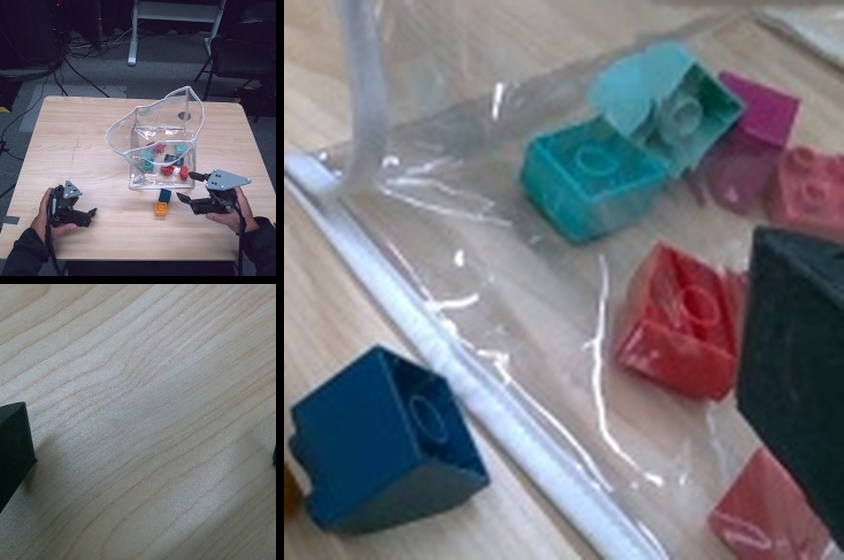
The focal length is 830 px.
Prompt: Estimate the distance from the camera to the dark blue brick @ (384,440). Round it.
Response: Roughly 0.18 m

Prompt: Is it the point at (491,143) or the point at (400,489) that's farther from the camera?
Response: The point at (491,143)

Prompt: Which of these is closer to the viewer: the point at (533,318) or the point at (807,207)?
Response: The point at (533,318)

